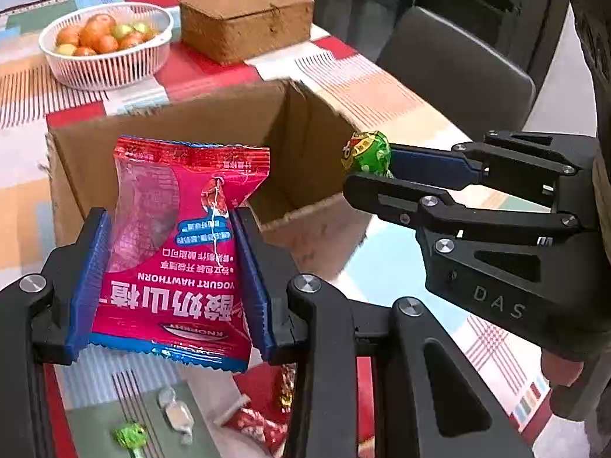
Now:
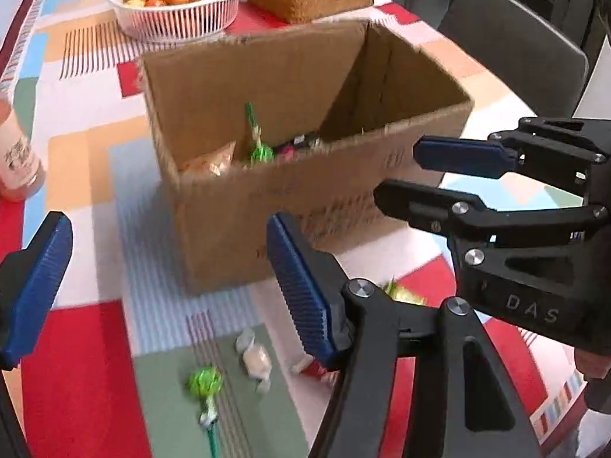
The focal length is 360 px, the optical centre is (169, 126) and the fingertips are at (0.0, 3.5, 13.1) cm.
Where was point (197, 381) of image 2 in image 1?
[122, 435]
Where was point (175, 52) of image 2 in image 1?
[88, 121]
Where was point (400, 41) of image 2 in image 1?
[320, 101]
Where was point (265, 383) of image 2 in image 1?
[188, 436]
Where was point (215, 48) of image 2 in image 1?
[125, 119]
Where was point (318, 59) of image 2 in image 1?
[236, 122]
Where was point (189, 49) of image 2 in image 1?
[98, 124]
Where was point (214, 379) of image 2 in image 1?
[138, 433]
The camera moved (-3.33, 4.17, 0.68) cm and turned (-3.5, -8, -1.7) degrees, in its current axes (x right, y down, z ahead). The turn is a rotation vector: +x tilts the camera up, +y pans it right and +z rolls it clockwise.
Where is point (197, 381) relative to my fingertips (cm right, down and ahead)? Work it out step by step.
Match in image 1: (122, 435)
Lens distortion: too large to triangulate
Depth ≈ 20.3 cm
Right of the camera ≈ 1.9 cm
Down from the camera ≈ 17.7 cm
Offset = (right, down, depth) - fingertips = (1.9, 17.7, 20.3) - (0.0, 3.5, 13.1) = (1.9, 14.2, 7.2) cm
Between the fingers? no
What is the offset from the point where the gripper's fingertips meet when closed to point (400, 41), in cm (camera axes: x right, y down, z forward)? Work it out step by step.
Match in image 1: (320, 101)
Lens distortion: too large to triangulate
Depth ≈ 26.5 cm
Right of the camera ≈ 20.6 cm
Down from the camera ≈ -7.5 cm
Offset = (right, down, depth) - fingertips = (20.6, -7.5, 26.5) - (0.0, 3.5, 13.1) = (20.6, -11.0, 13.4) cm
Between the fingers? no
